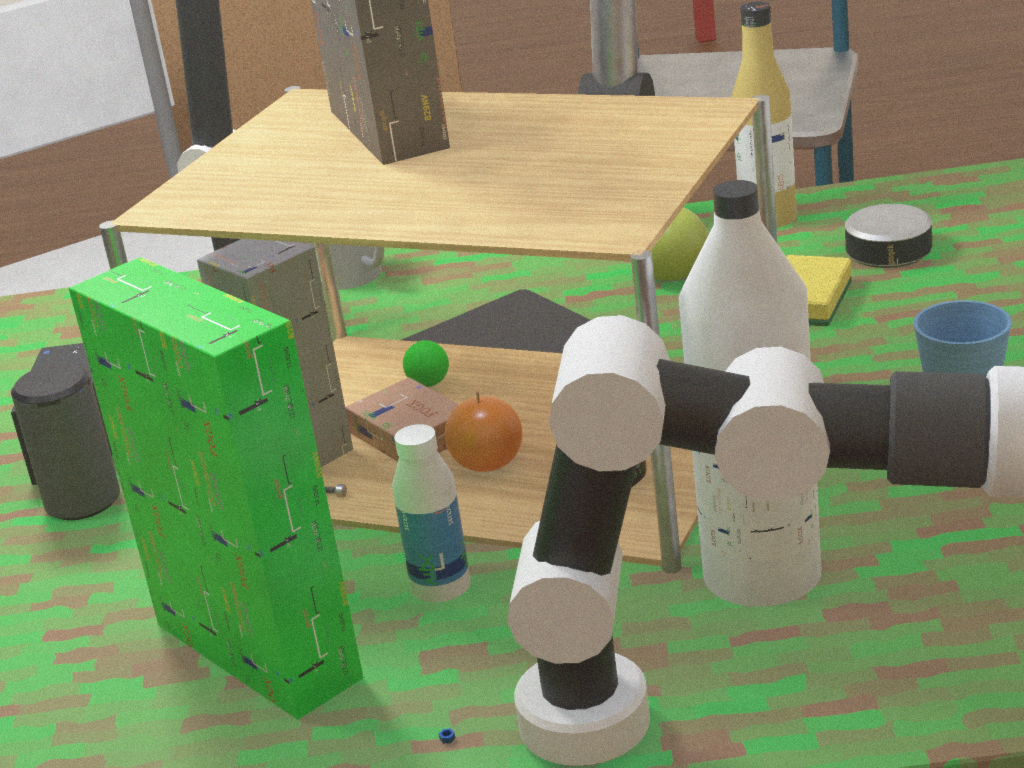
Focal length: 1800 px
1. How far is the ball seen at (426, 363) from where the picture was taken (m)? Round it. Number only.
1.6
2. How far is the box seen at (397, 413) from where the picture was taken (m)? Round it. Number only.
1.6
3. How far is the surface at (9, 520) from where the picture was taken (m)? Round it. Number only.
1.6
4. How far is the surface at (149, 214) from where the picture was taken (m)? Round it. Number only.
1.4
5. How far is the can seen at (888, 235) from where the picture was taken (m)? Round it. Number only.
1.8
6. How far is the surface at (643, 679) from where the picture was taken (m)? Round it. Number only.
1.2
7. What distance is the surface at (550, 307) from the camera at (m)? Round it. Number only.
1.8
